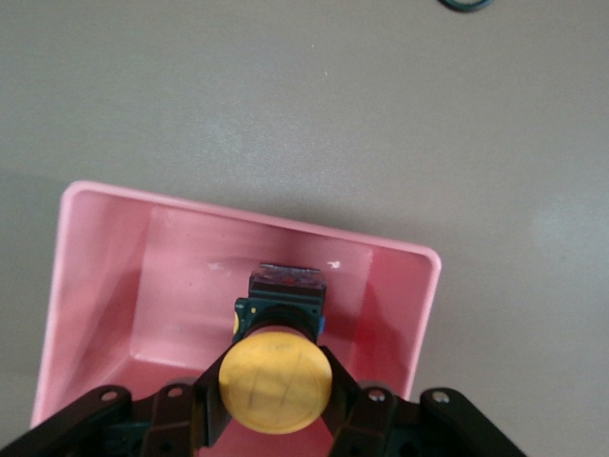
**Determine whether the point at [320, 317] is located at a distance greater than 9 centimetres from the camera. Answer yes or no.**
Yes.

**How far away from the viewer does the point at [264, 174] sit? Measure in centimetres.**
20.5 centimetres.

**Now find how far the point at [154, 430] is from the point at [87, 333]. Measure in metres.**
0.088 metres.

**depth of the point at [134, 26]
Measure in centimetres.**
19.2 centimetres.

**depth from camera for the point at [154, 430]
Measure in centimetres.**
9.3 centimetres.

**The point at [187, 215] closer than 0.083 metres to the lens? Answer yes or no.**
No.

